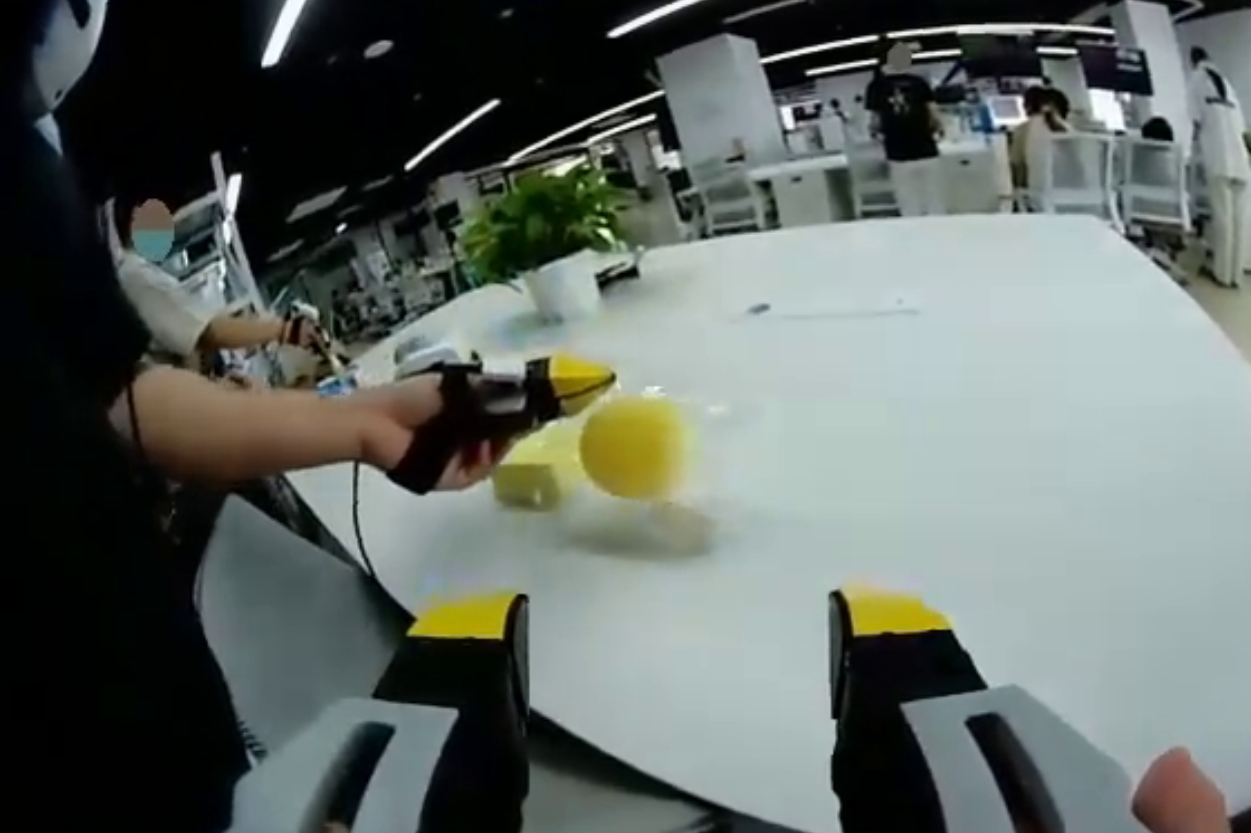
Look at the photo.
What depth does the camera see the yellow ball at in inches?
about 12.3 inches
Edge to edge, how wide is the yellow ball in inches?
about 2.9 inches
